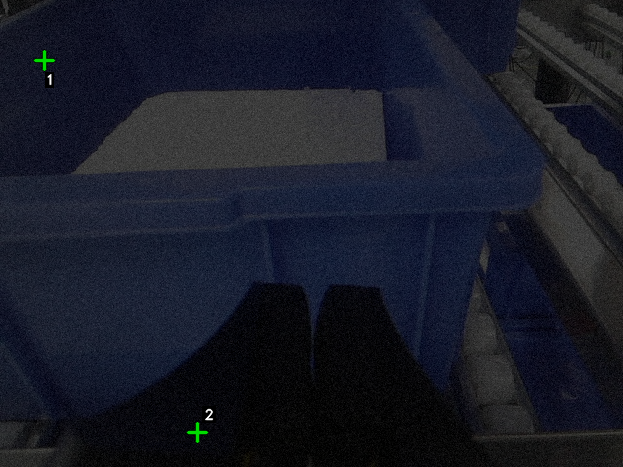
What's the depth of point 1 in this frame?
41.4 cm.
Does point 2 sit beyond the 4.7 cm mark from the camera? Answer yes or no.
Yes.
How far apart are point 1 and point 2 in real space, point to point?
43.6 cm.
